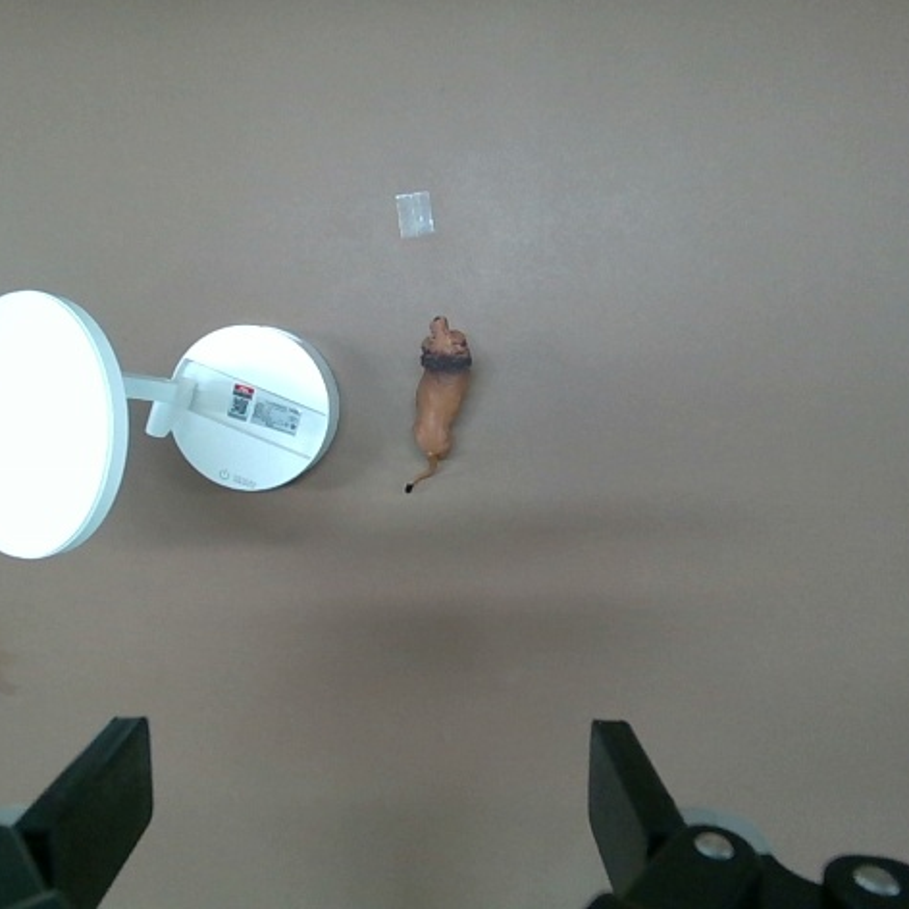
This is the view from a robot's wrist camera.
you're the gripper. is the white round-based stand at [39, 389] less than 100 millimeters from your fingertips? no
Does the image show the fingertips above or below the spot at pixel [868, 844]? above
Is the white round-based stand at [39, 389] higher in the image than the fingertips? yes
